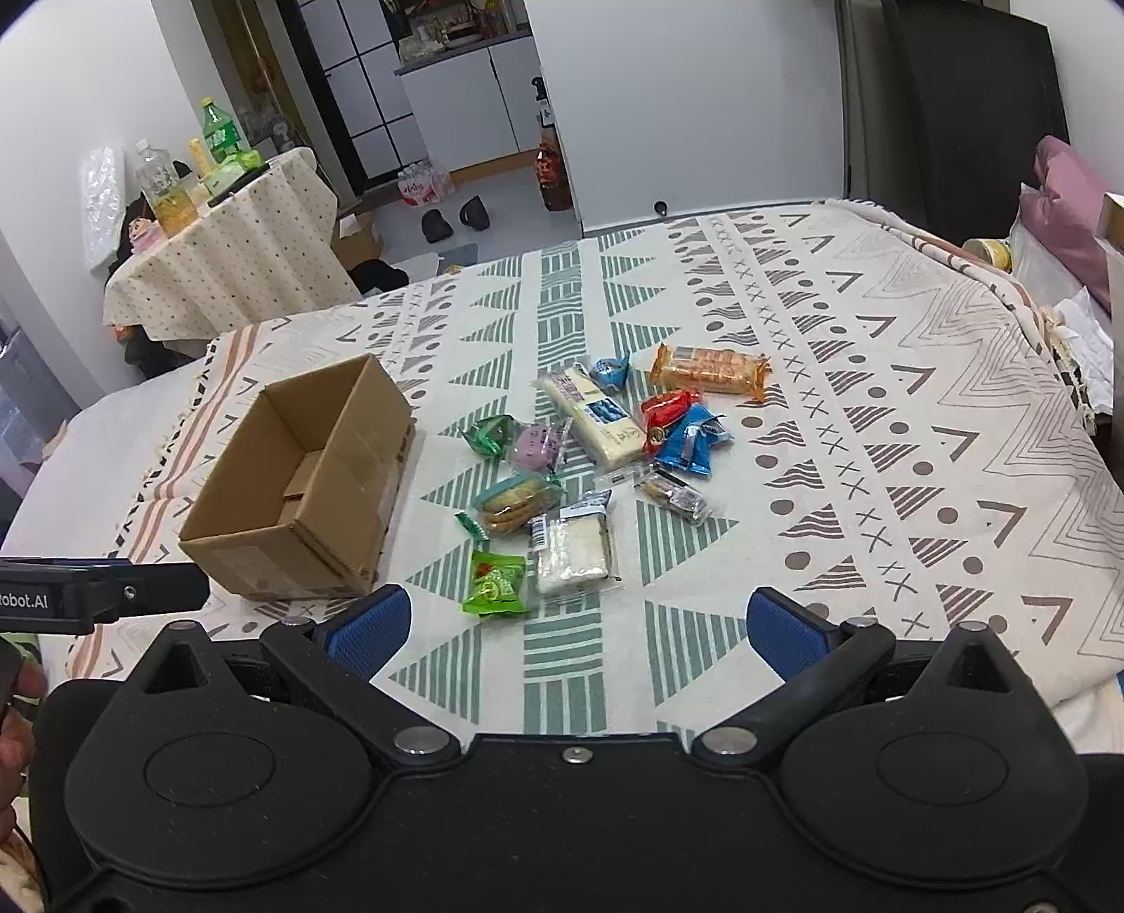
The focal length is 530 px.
- Find the depth of the cardboard box located at column 357, row 242.
A. 87 centimetres
B. 418 centimetres
C. 191 centimetres
- C. 191 centimetres
- which one closer to camera, the cloth located at column 255, row 258 or the packet located at column 693, row 369?
A. the cloth
B. the packet
- B. the packet
- How much length does the packet located at column 693, row 369 have?
A. 10 centimetres
B. 3 centimetres
C. 18 centimetres
D. 6 centimetres
- A. 10 centimetres
